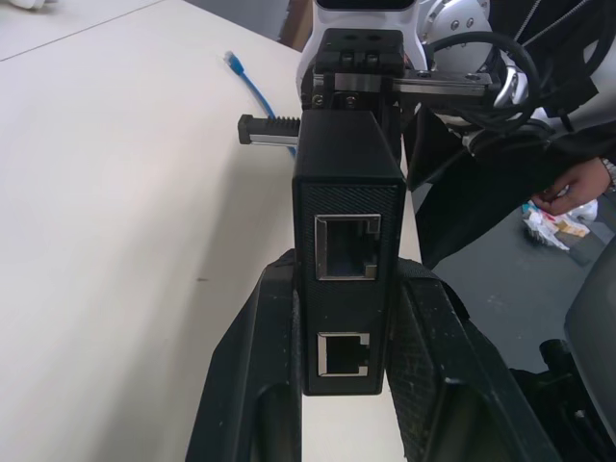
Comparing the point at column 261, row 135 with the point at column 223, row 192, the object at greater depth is the point at column 223, row 192.
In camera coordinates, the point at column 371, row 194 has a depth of 0.073 m.
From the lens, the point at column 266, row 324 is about 0.067 m away.
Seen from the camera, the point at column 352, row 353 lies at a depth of 0.085 m.
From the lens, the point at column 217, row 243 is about 0.252 m away.
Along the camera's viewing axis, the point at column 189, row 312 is 0.209 m out.
